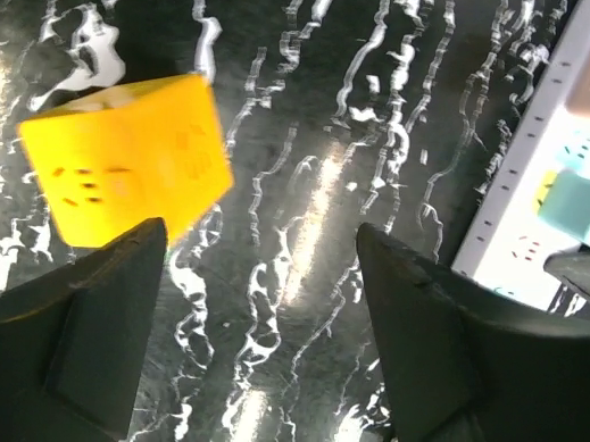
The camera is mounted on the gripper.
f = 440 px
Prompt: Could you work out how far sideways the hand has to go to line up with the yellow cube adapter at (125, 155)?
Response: left 5.2 cm

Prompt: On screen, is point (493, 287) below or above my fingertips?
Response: below

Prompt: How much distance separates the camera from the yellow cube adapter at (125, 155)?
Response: 16.8 cm

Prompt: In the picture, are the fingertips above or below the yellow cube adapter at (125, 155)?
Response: below

